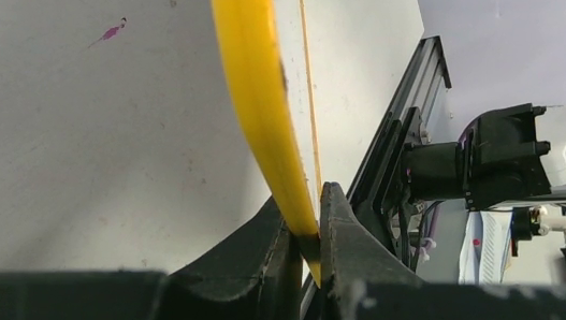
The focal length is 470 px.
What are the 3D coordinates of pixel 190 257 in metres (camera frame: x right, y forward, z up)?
(-0.043, 0.227, -0.046)

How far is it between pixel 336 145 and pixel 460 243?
0.458 m

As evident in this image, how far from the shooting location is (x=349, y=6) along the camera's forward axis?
419 mm

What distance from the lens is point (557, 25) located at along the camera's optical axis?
0.621 meters

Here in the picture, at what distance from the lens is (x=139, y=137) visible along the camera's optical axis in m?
0.206

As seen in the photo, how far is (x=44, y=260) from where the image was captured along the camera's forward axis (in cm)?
16.9

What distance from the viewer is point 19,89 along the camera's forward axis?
16.5 centimetres

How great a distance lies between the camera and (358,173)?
0.406 meters

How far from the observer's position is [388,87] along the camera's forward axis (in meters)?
0.494

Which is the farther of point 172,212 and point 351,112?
point 351,112

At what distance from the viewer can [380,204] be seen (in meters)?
0.429

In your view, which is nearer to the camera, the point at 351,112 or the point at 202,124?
the point at 202,124

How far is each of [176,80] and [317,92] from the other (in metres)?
0.146

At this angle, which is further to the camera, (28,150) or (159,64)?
(159,64)

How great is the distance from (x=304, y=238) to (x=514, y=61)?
27.40 inches

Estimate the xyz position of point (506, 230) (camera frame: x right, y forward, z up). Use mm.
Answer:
(525, 1050, -165)

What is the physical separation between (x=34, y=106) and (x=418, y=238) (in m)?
0.436

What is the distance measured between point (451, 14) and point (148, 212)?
0.615 m

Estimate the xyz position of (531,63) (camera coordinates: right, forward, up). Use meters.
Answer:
(0.380, 0.669, 0.147)

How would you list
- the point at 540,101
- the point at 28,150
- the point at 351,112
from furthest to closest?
the point at 540,101, the point at 351,112, the point at 28,150

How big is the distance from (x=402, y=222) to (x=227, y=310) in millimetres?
443

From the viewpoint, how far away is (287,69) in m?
0.314

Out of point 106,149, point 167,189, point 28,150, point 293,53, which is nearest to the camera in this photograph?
point 28,150
